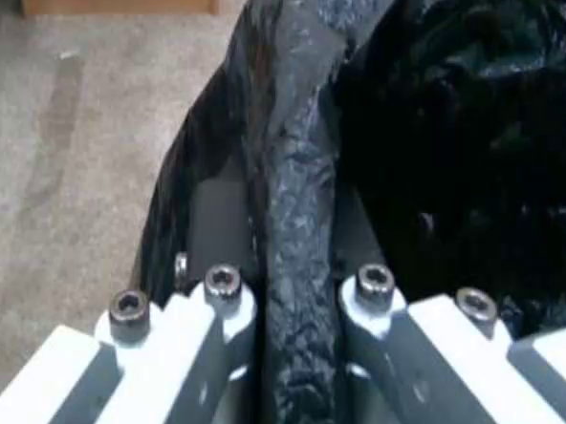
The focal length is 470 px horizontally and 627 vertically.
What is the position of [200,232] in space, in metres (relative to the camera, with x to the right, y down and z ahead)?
(-0.019, 0.003, 0.104)

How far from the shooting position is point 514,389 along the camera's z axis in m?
0.072

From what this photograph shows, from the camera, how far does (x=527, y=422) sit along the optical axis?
0.221ft

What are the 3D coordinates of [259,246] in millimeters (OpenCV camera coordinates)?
(-5, 5, 101)

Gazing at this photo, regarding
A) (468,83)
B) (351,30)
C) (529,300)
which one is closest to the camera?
(351,30)

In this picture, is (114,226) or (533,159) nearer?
(533,159)

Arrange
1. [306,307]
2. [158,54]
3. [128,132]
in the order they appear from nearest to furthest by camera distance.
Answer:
[306,307] < [128,132] < [158,54]

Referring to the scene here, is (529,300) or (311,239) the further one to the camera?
(529,300)

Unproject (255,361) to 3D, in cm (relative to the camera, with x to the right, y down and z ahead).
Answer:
(-0.6, 2.2, 9.4)

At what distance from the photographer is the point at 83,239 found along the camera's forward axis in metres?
0.570

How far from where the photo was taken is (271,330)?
0.089 metres

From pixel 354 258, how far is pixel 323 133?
2.2 cm

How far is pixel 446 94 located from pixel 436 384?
0.142m

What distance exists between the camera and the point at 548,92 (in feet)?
0.719

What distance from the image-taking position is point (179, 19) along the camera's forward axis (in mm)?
929

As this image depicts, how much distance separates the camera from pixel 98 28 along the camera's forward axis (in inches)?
34.43

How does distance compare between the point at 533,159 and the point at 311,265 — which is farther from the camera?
the point at 533,159

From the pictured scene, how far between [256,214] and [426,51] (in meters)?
0.100

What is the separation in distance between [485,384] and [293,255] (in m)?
0.037

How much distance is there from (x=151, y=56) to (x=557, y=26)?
2.434 feet

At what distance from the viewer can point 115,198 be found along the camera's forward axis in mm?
618

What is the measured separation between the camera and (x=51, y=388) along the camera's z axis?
0.232ft

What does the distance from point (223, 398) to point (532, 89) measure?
0.187 meters
